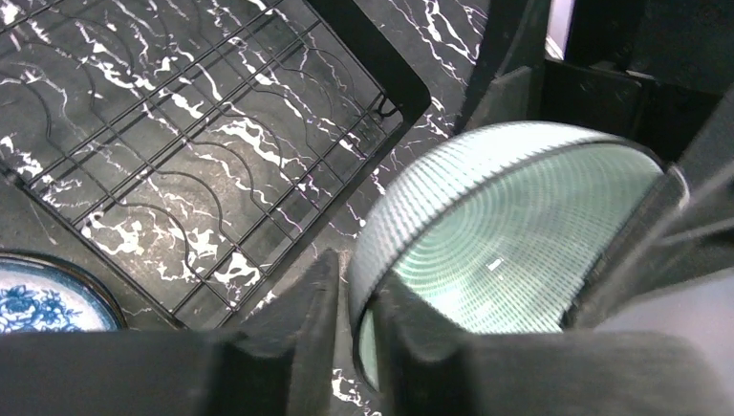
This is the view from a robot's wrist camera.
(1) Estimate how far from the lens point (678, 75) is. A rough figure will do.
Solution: 15cm.
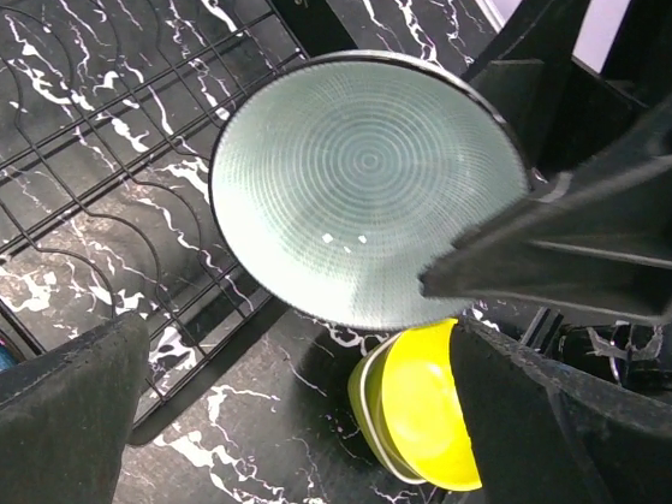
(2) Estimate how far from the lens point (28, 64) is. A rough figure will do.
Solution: 31cm.
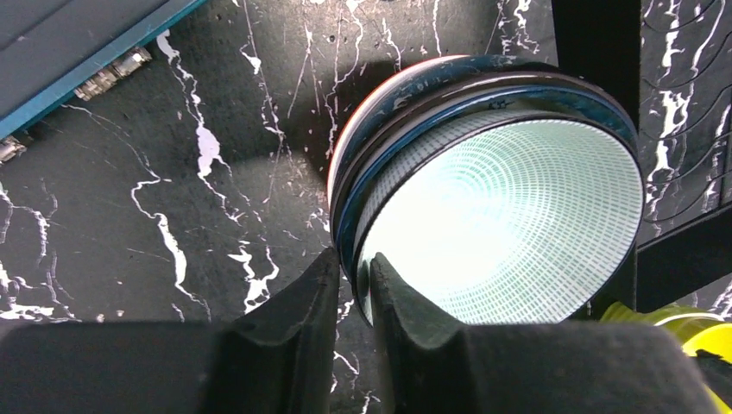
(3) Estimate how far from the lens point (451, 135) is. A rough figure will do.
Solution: 11cm.
